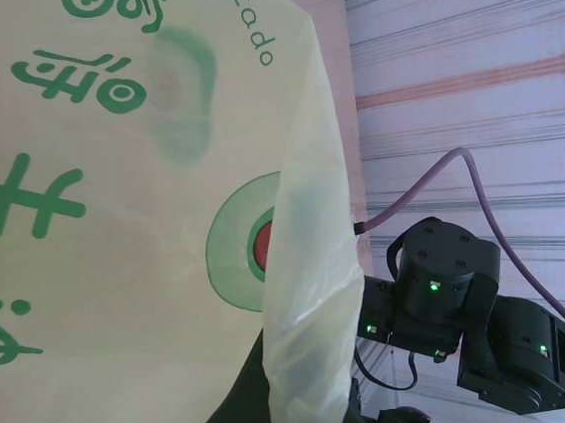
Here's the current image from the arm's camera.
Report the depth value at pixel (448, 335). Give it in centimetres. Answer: 32.2 centimetres
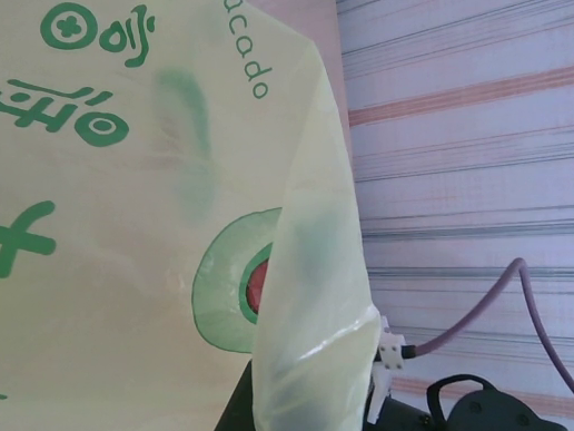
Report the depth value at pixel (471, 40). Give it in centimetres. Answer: 70.7 centimetres
